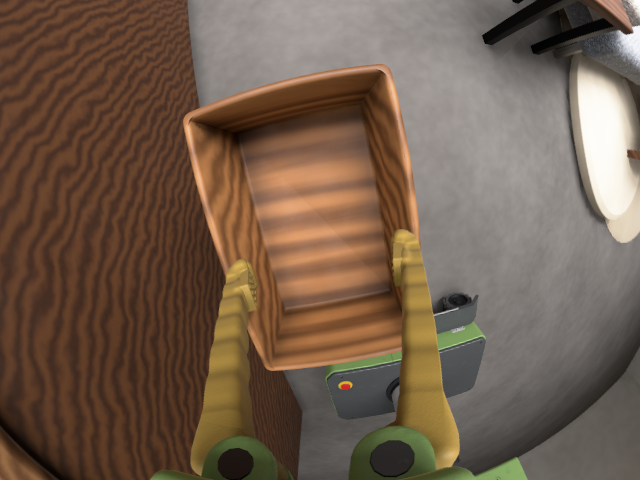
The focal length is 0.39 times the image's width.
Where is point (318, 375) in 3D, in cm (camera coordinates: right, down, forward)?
(-0.7, 63.2, 103.7)

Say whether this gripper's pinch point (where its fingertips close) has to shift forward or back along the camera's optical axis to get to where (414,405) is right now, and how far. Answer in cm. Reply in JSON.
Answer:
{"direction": "back", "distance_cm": 12.4}

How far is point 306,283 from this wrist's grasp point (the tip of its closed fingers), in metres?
0.187

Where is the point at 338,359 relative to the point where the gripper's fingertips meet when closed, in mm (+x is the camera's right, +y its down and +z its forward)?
(19, 115, 74)

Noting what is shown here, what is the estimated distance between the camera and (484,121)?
2.257 feet

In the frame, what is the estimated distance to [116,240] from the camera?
1.046 feet

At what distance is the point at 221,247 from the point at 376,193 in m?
0.202

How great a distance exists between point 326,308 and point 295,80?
0.291 m

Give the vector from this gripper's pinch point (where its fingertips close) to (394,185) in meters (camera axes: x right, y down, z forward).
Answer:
(0.070, -0.066, 0.052)

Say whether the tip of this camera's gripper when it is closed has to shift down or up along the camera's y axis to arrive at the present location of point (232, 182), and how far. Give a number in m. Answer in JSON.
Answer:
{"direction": "up", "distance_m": 0.078}

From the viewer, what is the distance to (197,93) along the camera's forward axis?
668 mm

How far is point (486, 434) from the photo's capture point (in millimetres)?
1381

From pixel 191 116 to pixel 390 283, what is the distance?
1.059 ft

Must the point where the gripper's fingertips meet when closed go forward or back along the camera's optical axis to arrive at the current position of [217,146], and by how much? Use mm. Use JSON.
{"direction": "forward", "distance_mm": 55}

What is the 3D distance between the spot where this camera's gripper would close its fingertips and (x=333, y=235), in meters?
0.159

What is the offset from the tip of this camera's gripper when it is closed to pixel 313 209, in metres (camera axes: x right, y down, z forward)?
(-0.010, -0.054, 0.147)

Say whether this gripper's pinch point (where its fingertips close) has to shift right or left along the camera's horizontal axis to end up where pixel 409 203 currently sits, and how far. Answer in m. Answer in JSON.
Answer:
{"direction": "right", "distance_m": 0.073}

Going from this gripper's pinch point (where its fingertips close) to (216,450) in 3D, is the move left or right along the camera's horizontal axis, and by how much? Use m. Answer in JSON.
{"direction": "left", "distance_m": 0.027}

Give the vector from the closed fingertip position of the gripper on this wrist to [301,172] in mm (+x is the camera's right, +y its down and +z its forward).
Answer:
(-25, -100, 132)

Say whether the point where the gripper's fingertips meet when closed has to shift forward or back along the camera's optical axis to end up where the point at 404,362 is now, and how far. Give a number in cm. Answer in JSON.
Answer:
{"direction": "back", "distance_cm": 10.8}
